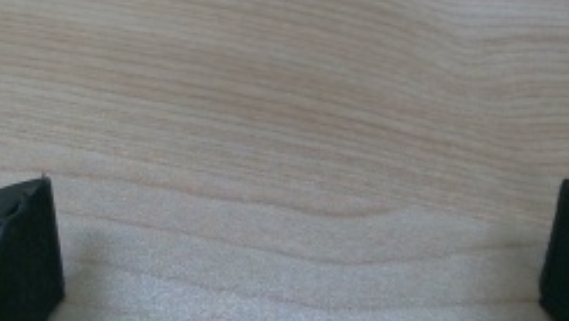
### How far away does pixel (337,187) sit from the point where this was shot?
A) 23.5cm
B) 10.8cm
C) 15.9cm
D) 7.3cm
B

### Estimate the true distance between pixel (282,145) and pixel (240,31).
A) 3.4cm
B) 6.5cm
A

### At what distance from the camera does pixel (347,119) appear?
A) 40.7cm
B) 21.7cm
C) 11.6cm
C

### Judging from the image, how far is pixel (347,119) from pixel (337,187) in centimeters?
1.7cm

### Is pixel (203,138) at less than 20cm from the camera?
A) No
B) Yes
B

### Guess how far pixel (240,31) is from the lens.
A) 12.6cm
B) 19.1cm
A

